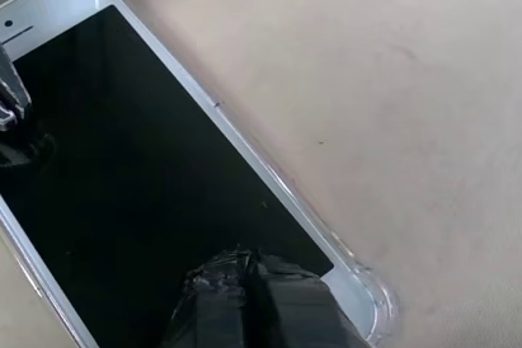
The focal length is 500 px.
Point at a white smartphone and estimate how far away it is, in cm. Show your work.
Location: (122, 123)
Edges: (46, 300), (236, 130)
Size in the image = √((236 − 46)² + (300 − 130)²) = 255 px
Real size ≈ 6.0 cm
Distance = focal length × real size / size in the image = 500 × 6.0 / 255 = 11.8 cm
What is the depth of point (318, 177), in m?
0.117
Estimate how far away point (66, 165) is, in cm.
11.9
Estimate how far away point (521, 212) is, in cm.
11.0
